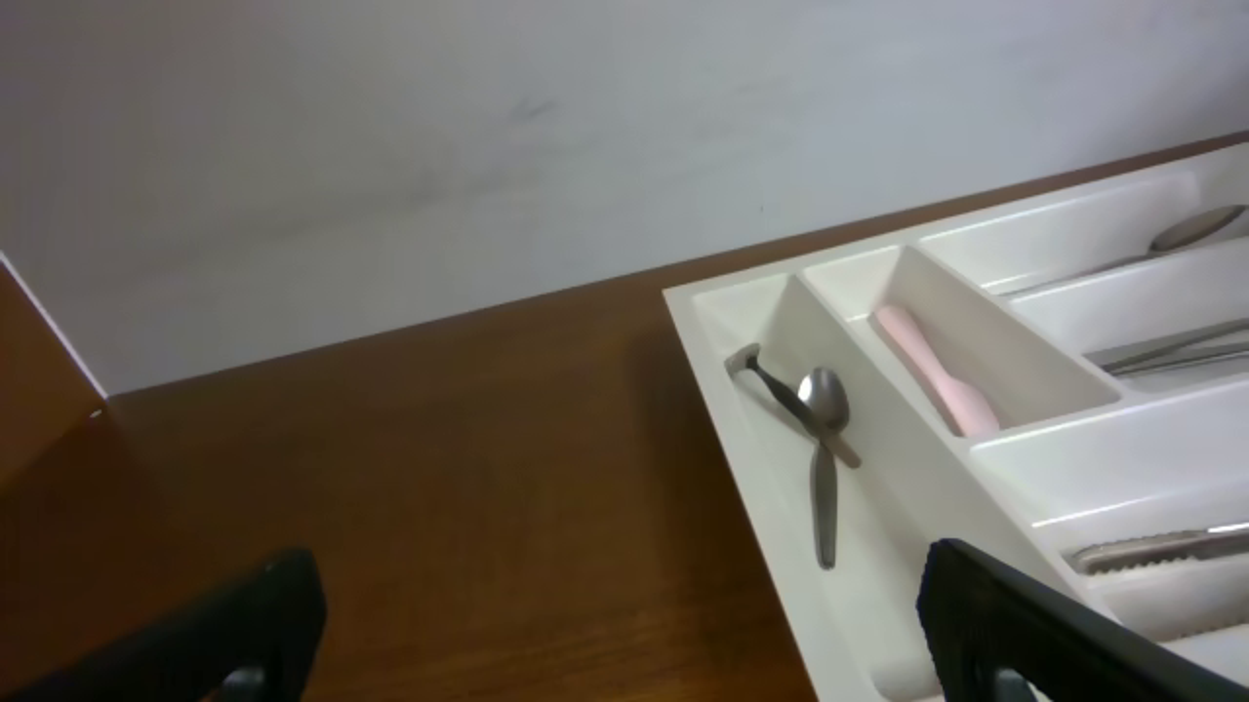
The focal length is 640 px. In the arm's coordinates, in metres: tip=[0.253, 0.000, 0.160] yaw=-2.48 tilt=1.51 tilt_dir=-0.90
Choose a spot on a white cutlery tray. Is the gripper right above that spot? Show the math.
White cutlery tray: at (1113, 461)
Where the gripper would land: below the image
Offset right in the image ≈ 0.185 m
Offset up in the image ≈ 0.146 m
Image right, in the arm's axes = (cos(yaw), sin(yaw)) = (cos(-2.48), sin(-2.48)) = (-0.789, -0.614)
Image up, in the arm's axes = (-sin(yaw), cos(yaw)) = (0.614, -0.789)
Move = offset right · image right + offset up · image up = 0.185 · (-0.789, -0.614) + 0.146 · (0.614, -0.789) = (-0.056, -0.229) m
Target = tip + move = (0.253, 0.000) + (-0.056, -0.229) = (0.197, -0.229) m
Distance to move = √((-0.056)² + (-0.229)²) = 0.236 m
Lined up (within 0.02 m)? 0.236 ≥ 0.02, so no
